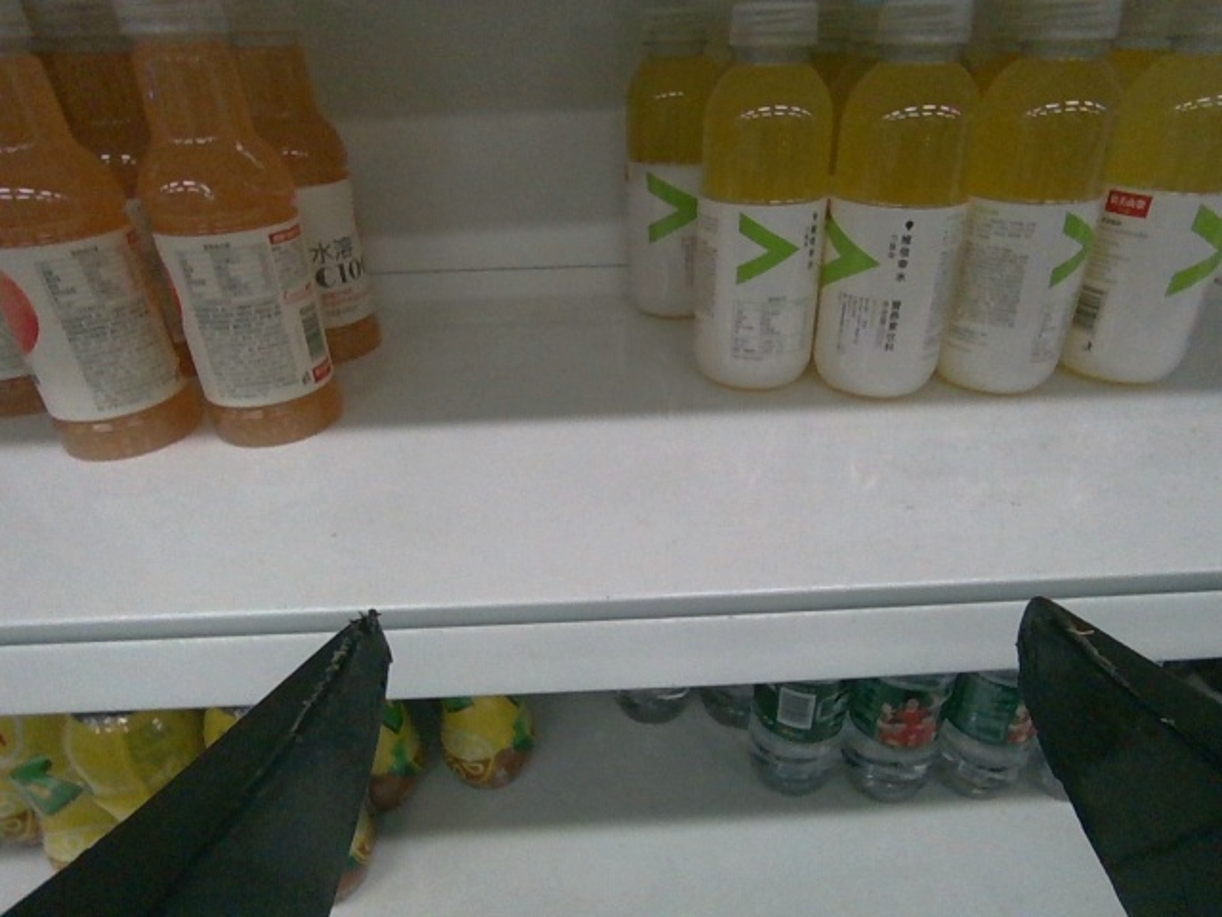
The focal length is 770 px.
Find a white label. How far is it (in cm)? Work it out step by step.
Position in the image: (252, 319)
Opposite edges: (228, 233), (268, 404)
Apparent size = sqrt((268 - 228)**2 + (404 - 233)**2) = 176 px
Actual size ~ 8.0 cm
Depth = focal length * actual size / apparent size = 770 * 8.0 / 176 = 35.0 cm
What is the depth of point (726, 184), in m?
0.370
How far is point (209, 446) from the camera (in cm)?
38.2
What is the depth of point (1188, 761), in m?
0.074
